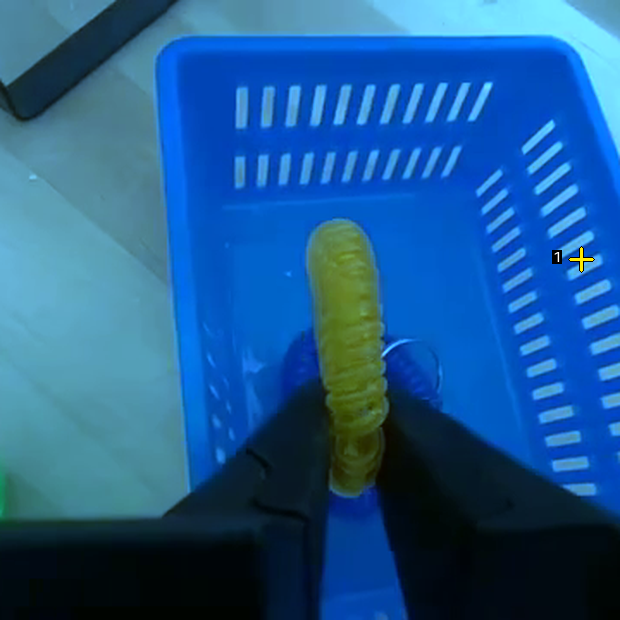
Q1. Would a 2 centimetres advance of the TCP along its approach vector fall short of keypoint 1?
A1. yes

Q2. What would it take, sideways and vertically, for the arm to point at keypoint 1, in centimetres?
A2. right 6.7 centimetres, up 1.4 centimetres

